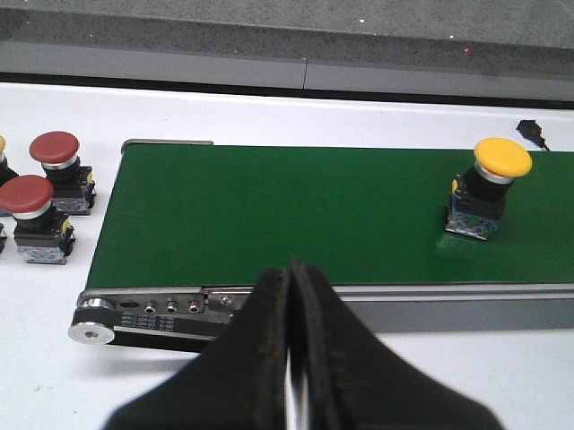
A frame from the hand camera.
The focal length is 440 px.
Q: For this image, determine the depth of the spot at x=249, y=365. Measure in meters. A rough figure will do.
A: 0.07 m
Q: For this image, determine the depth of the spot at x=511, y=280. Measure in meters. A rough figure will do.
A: 0.32 m
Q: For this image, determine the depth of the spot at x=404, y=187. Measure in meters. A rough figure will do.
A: 0.38 m
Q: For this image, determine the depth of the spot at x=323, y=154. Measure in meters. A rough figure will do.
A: 0.40 m
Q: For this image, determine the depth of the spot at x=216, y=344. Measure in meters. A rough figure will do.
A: 0.08 m
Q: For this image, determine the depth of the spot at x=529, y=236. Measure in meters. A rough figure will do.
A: 0.36 m
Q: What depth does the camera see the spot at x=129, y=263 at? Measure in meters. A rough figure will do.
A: 0.30 m
